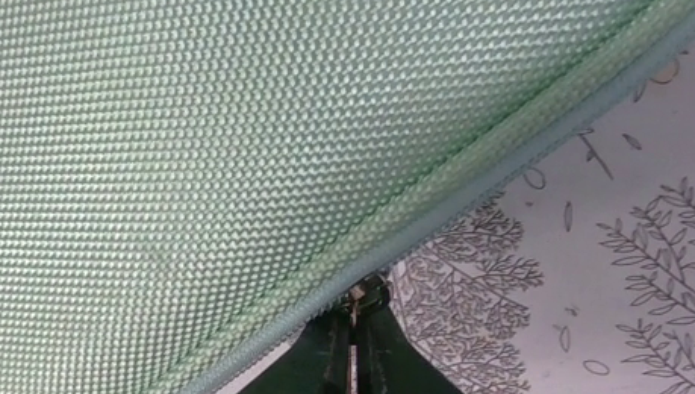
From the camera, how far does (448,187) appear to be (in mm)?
102

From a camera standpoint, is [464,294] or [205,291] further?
[464,294]

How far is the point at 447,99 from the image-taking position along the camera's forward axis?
0.100m

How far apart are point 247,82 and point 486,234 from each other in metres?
0.108

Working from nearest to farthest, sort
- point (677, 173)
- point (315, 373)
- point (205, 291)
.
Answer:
point (315, 373) → point (205, 291) → point (677, 173)

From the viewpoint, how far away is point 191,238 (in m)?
0.113

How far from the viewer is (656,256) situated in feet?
0.594

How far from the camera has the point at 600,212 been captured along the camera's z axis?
18.3cm

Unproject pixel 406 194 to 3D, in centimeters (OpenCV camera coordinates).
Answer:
(0.9, 0.0, 10.5)

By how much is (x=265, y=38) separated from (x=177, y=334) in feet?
0.178

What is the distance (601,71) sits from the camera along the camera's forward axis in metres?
0.095

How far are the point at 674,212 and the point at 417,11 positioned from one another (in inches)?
4.59

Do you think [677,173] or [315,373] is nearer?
[315,373]

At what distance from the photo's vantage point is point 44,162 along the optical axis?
12.0cm

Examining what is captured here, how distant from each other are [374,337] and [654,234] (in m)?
0.109

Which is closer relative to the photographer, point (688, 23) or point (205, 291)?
point (688, 23)

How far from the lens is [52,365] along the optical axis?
0.124m

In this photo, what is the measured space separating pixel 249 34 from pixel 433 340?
0.419ft

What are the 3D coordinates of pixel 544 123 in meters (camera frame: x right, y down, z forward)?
(0.030, -0.011, 0.098)

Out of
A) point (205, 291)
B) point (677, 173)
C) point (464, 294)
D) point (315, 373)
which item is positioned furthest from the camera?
point (464, 294)

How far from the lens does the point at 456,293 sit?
0.199m

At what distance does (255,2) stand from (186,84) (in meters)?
0.018

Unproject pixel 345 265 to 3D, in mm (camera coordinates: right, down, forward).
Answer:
(0, 12, 109)
